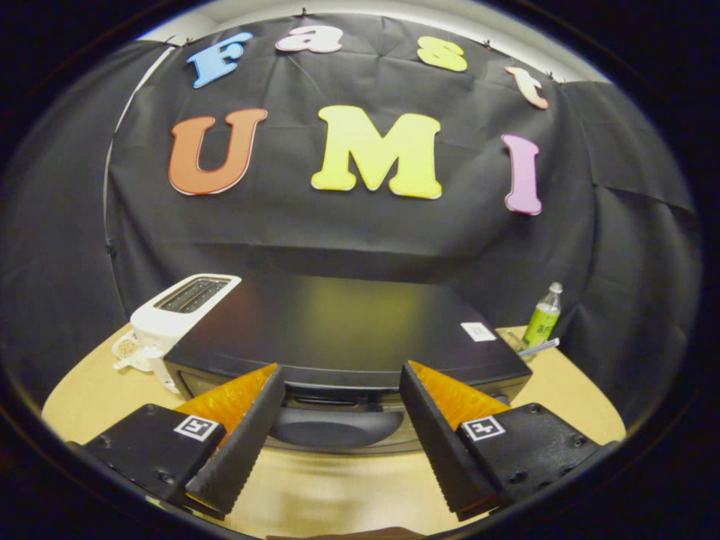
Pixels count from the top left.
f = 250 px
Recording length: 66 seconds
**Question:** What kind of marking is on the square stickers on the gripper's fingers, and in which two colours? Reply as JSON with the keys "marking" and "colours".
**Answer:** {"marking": "blocky square marker pattern", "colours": ["black", "white"]}

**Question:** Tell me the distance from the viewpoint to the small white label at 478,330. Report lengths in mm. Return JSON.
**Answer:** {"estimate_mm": 236}

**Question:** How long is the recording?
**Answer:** 66 seconds

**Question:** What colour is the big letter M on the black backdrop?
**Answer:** Yellow

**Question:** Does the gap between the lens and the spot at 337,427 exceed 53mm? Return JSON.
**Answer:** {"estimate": true}

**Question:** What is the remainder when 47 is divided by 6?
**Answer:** The remainder is 5.

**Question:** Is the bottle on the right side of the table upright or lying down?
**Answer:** The bottle is standing upright.

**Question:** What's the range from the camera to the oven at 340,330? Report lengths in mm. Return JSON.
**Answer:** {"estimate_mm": 218}

